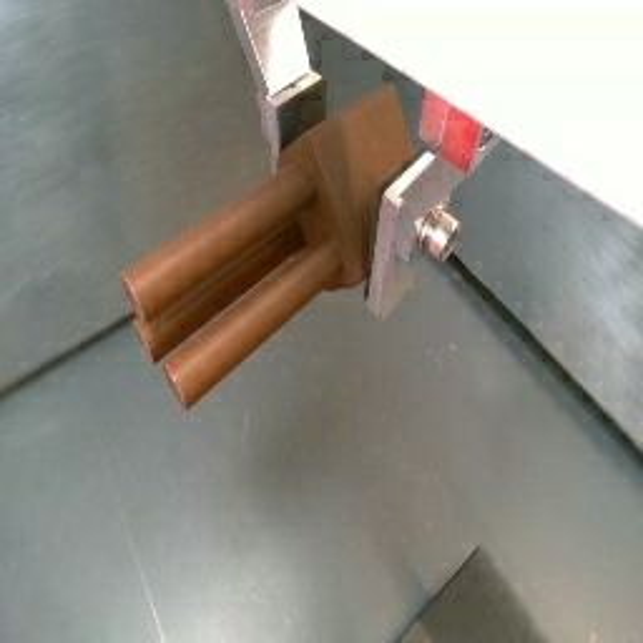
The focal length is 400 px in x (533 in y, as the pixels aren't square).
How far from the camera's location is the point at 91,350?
0.25 metres

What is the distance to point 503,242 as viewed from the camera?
0.885 ft

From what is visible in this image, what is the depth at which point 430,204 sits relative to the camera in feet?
0.38

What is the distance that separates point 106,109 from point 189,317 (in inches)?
7.07

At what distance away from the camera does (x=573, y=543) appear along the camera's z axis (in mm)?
208

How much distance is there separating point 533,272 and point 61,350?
0.30 m

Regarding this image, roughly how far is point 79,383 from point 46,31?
6.09 inches

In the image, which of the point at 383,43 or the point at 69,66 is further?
the point at 69,66

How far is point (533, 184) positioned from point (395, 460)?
0.17 metres

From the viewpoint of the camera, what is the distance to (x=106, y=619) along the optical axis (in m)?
0.19

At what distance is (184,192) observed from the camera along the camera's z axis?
10.43 inches

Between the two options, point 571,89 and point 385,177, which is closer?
point 571,89

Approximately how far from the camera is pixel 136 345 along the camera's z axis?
256mm

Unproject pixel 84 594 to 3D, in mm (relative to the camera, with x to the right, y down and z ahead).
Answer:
(-112, 99, 190)

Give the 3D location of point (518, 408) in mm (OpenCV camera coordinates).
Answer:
(128, 39, 244)

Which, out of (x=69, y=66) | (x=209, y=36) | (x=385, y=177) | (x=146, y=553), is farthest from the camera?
(x=209, y=36)

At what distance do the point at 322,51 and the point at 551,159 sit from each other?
0.27 m

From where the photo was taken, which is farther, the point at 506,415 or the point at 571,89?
the point at 506,415

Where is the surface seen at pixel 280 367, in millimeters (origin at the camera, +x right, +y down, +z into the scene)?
(-22, 21, 252)

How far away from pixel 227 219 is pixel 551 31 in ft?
0.27

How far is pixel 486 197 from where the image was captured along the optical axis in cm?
27.8

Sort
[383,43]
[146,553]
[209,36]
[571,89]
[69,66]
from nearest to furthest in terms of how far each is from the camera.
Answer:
1. [571,89]
2. [383,43]
3. [146,553]
4. [69,66]
5. [209,36]

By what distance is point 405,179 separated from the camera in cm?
11.0
